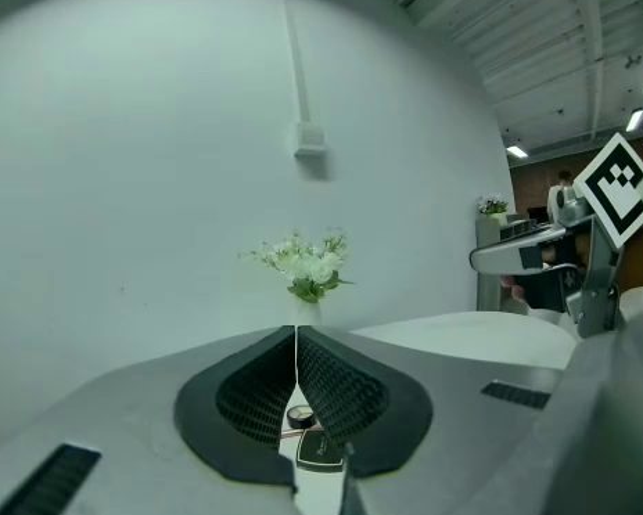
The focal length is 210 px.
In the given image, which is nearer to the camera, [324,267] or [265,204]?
[324,267]

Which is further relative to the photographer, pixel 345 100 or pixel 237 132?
pixel 345 100

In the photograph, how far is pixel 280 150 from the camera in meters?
0.522

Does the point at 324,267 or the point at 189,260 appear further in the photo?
the point at 189,260

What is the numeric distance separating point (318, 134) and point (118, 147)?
0.538 meters

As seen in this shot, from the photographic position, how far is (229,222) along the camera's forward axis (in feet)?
1.575

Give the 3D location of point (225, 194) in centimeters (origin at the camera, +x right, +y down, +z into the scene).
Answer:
(-23.9, -15.5, 46.8)

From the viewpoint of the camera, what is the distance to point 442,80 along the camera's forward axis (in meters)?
0.915

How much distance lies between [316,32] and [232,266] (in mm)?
914

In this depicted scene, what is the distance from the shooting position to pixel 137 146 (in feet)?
1.141

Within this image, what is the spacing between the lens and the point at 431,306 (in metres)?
0.873

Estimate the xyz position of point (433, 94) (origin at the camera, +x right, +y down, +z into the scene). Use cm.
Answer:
(62.2, -82.1, 85.6)

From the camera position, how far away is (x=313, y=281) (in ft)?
1.213

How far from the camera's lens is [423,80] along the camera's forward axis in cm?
82.0

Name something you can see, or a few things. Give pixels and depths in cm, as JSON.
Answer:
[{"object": "jar", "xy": [300, 418], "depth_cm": 31.9}]

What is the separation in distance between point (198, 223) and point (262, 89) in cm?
43.7

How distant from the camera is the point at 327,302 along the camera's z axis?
0.628 meters

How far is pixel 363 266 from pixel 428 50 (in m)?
1.413
